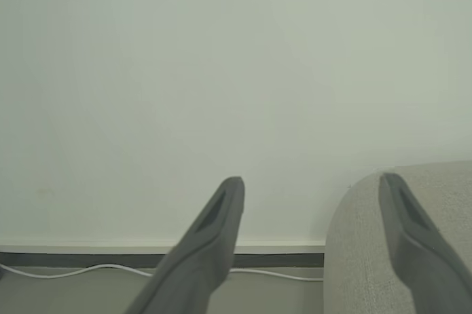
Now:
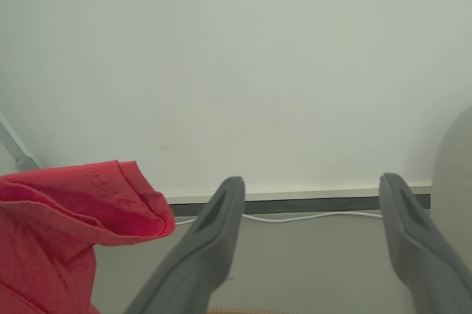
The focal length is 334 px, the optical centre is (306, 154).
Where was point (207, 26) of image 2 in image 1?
[92, 65]
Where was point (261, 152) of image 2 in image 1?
[155, 202]
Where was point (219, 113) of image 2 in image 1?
[106, 158]
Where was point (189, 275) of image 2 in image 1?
on the gripper
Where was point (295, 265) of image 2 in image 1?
out of view
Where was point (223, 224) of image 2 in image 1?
on the gripper
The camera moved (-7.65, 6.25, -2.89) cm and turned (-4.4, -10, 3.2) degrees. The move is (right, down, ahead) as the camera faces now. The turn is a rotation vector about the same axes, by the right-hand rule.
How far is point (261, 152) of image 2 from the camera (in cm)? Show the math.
Same point in image 1: (155, 202)
Lens distortion: small
Without the rotation = (155, 202) rotated by (4.4, 10, -3.2) degrees = (224, 180)
Disparity in x = 224 - 261 = -37 px
Pixels from centre = 224 - 306 = -82 px
Depth = (focal length * move right - pixels from centre * move ahead) / disparity = (334 * (-7.65) - (-82) * (-2.89)) / (-37) = (-2555.1 - 236.98) / (-37) = -2792.08 / (-37) = 75.5 cm
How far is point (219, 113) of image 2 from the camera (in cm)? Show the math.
Same point in image 1: (106, 158)
Lens distortion: small
Without the rotation = (106, 158) rotated by (4.4, 10, -3.2) degrees = (178, 142)
Disparity in x = 178 - 219 = -41 px
Pixels from centre = 178 - 306 = -128 px
Depth = (focal length * move right - pixels from centre * move ahead) / disparity = (334 * (-7.65) - (-128) * (-2.89)) / (-41) = (-2555.1 - 369.92) / (-41) = -2925.02 / (-41) = 71.3 cm
